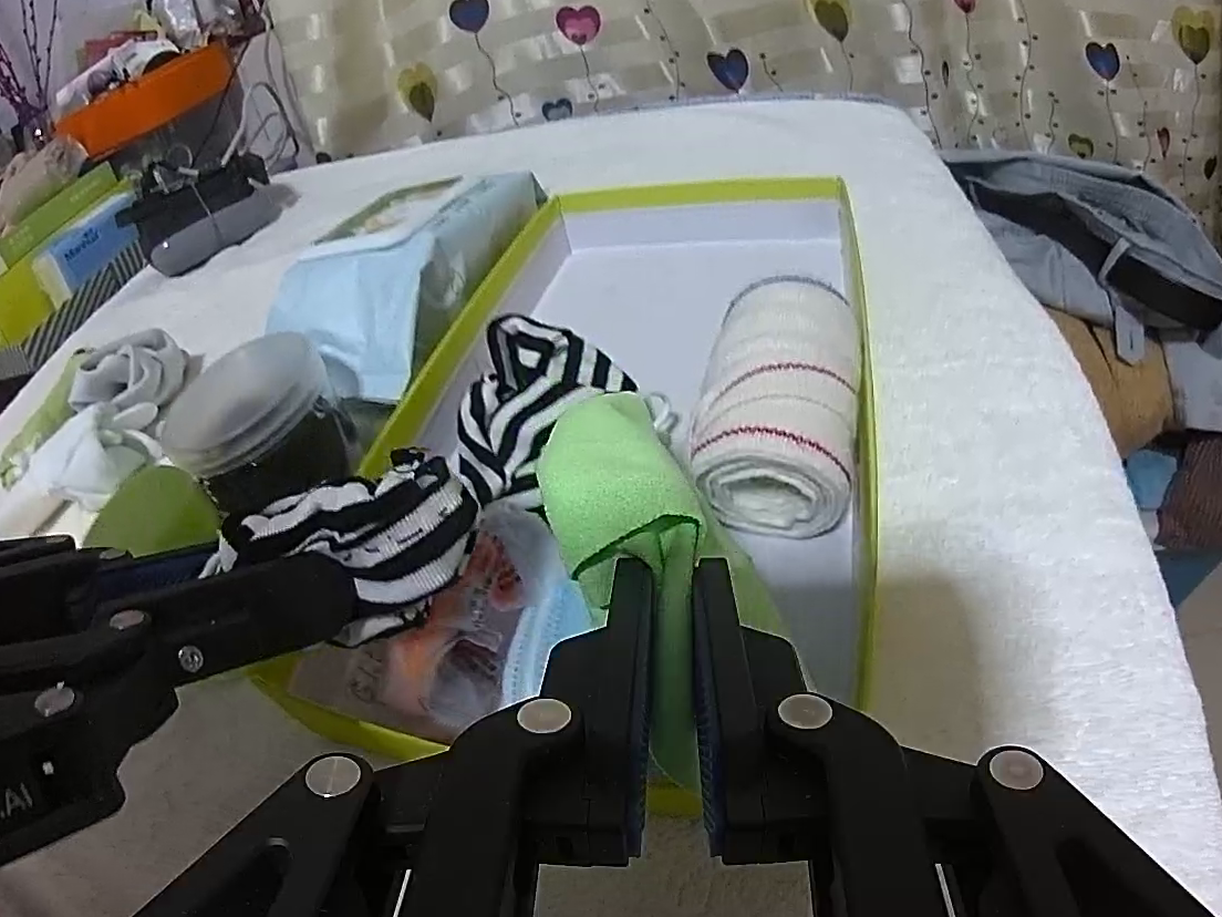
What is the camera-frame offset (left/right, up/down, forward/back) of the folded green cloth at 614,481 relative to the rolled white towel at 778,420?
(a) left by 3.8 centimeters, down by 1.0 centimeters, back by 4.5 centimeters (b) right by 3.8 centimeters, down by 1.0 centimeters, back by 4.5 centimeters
a
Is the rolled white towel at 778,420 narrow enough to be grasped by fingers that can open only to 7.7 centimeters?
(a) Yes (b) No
a
